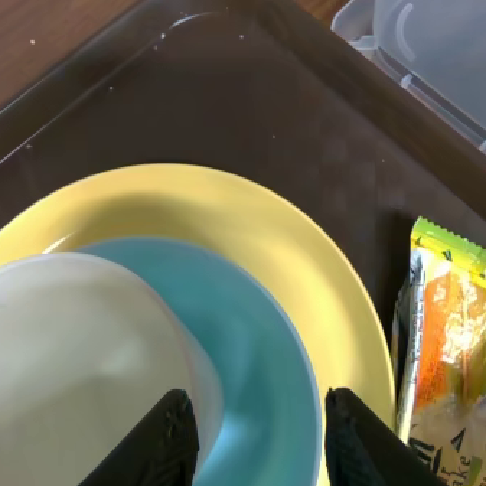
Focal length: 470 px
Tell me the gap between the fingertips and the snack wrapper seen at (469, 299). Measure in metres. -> 0.116
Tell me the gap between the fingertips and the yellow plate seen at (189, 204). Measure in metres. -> 0.121
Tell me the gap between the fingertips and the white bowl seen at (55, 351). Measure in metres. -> 0.056
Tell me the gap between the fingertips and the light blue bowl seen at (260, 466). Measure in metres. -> 0.076
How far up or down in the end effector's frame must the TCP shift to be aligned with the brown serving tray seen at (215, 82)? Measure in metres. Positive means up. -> 0.044
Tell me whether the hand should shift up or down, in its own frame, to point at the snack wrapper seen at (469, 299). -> down
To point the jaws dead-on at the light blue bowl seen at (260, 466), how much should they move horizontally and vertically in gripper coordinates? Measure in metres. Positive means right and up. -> [0.003, -0.064]
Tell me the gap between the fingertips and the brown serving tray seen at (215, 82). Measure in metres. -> 0.179
